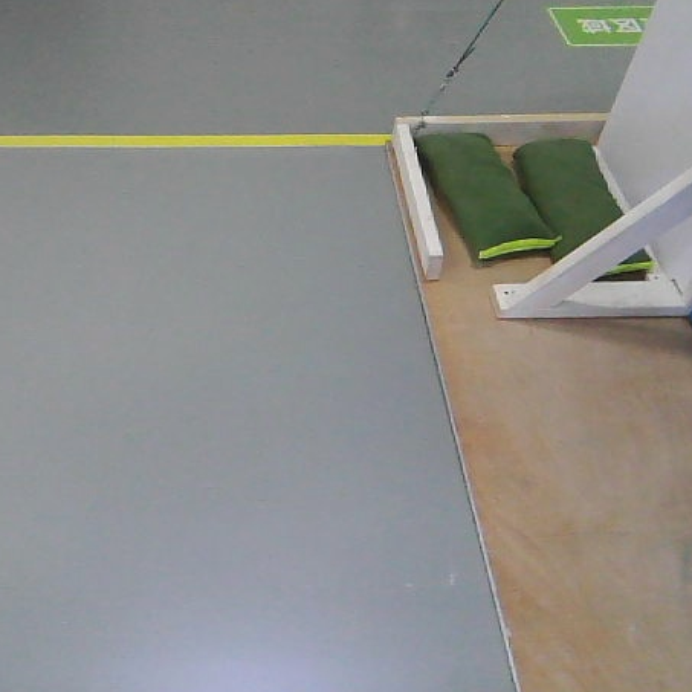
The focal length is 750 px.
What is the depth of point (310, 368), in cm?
161.7
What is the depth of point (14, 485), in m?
1.448
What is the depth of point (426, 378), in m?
1.595
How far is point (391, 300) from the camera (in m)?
1.738
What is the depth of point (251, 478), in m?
1.444
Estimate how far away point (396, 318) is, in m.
1.693
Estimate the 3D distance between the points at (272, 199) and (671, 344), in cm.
100.2
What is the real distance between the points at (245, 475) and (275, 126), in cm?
115.2
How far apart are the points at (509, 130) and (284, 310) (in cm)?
87.2
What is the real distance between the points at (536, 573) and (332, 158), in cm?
126.2
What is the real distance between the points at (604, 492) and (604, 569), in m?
0.155
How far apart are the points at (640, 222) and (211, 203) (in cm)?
100.3
